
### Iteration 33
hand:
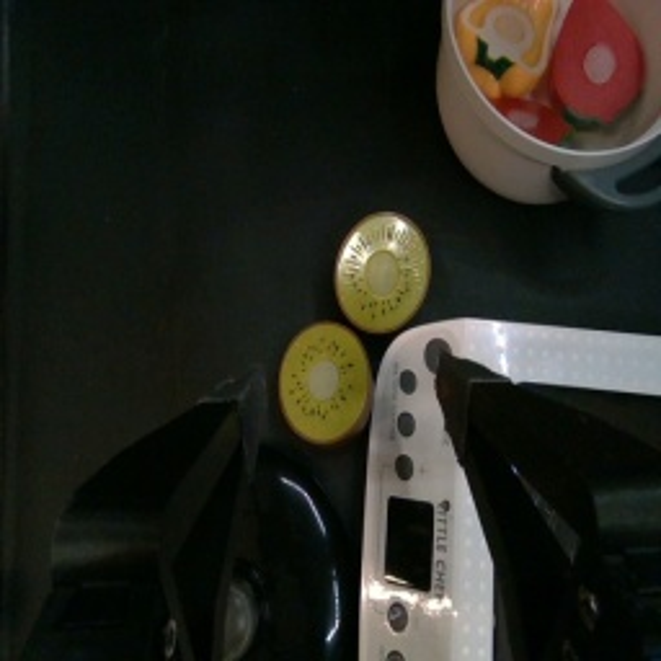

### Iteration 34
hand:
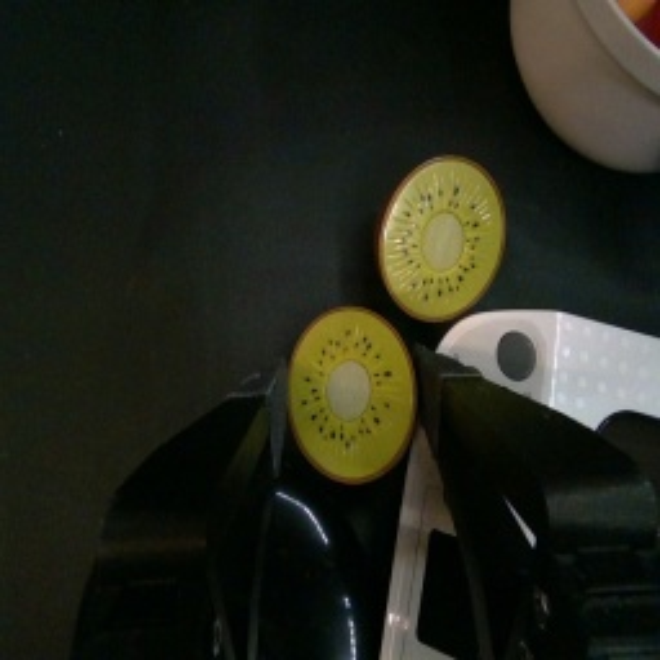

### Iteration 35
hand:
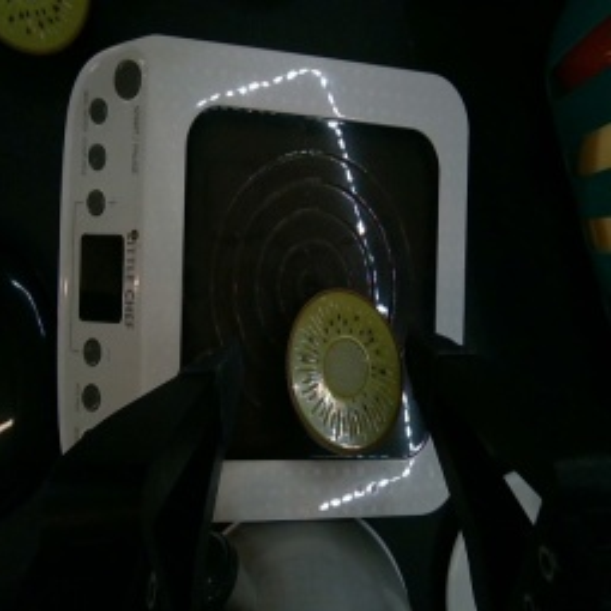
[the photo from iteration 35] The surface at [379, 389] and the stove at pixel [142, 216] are 11.3 centimeters apart.
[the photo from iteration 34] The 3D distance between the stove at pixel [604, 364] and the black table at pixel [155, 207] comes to 17.7 centimeters.
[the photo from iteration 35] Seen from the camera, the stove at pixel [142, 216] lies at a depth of 16.2 centimeters.
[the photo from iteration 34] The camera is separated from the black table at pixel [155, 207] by 16.1 centimeters.
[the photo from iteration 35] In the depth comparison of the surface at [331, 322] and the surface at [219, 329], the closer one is the surface at [331, 322].
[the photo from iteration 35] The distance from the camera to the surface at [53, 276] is 16.7 centimeters.
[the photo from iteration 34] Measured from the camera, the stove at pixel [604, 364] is 14.8 centimeters away.
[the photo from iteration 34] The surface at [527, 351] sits 15.0 centimeters from the camera.
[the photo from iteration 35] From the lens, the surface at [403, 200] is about 17.6 centimeters away.
